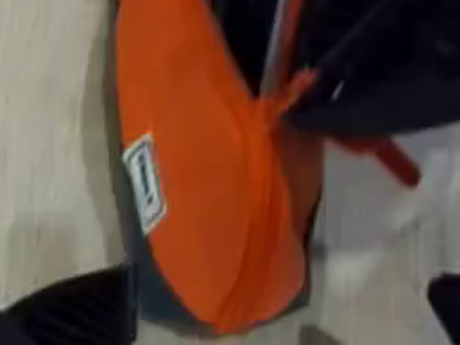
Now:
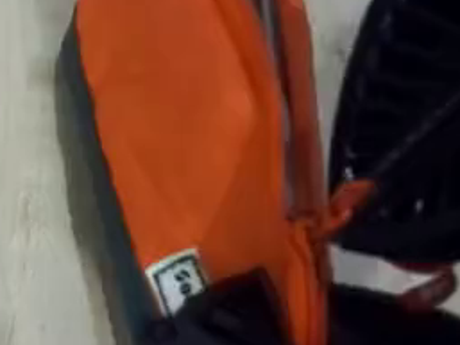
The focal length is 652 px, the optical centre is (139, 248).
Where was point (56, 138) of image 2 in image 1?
[105, 46]
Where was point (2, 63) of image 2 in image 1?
out of view
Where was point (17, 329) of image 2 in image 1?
[58, 198]
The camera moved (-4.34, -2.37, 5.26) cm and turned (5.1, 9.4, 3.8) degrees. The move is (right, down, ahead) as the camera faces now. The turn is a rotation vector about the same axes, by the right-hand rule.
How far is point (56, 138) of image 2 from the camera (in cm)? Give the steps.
Same point in image 1: (105, 46)
Lens distortion: small
With the camera's turn undone = (105, 46) rotated by (-5.1, -9.4, -3.8) degrees = (-14, 110)
Shift in x = -14 − 56 = -70 px
Pixels from centre = -14 − 139 = -153 px
Depth = (focal length × move right − pixels from centre × move ahead) / shift = (652 × (-4.34) − (-153) × 5.26) / (-70) = (-2829.68 − (-804.78)) / (-70) = -2024.9 / (-70) = 28.9 cm
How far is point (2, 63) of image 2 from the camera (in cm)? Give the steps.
Same point in image 1: out of view, so can't triangulate
Depth ≈ 29.9 cm
